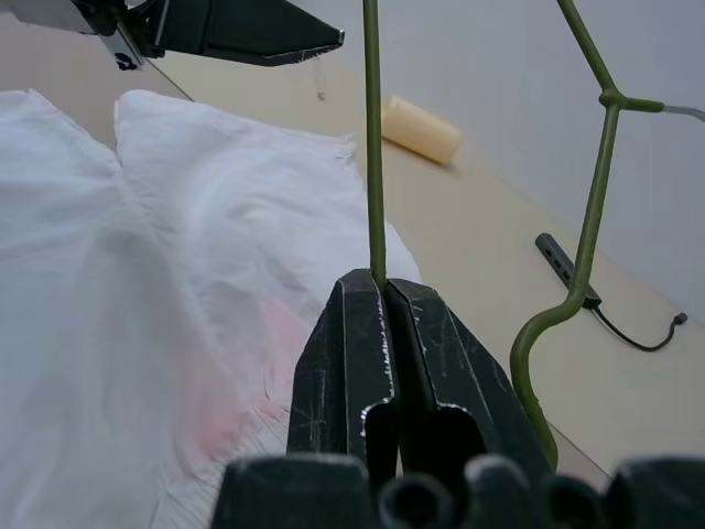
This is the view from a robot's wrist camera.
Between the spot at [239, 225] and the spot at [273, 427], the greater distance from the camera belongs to the spot at [239, 225].
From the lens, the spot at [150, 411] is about 20.5 cm away.
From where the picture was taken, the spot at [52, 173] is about 28.6 cm away.
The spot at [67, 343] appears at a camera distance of 21.3 cm.
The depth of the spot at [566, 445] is 31.0 cm.
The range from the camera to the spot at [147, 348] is 22.6 cm.
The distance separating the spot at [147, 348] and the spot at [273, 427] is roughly 7.8 cm.
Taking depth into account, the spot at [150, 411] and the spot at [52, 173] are 18.4 cm apart.
